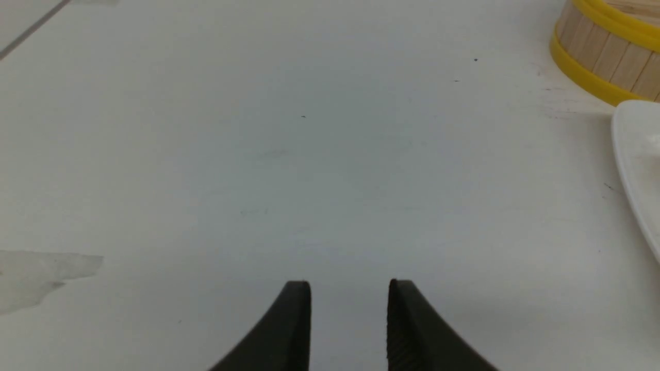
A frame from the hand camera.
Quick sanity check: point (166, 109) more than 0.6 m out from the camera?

Nope

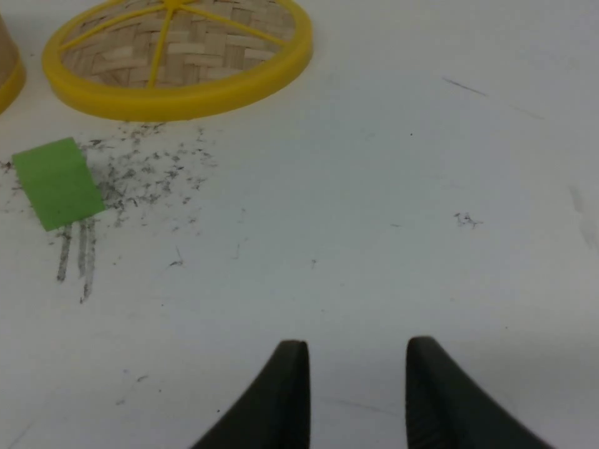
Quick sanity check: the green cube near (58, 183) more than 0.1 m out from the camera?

Yep

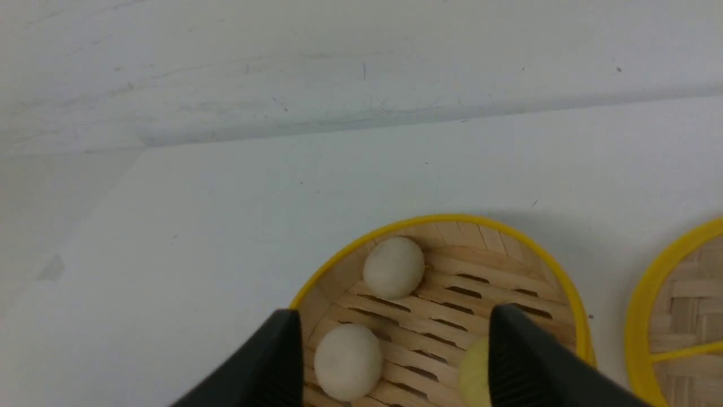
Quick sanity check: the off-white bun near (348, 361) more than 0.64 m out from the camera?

Nope

